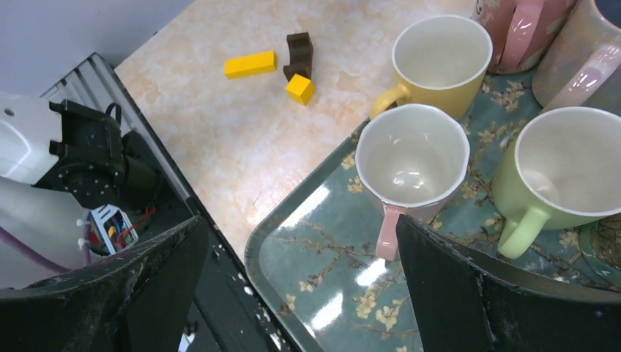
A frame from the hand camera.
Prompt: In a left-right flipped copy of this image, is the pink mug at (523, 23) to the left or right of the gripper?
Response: Left.

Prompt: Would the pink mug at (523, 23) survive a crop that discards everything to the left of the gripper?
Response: Yes.

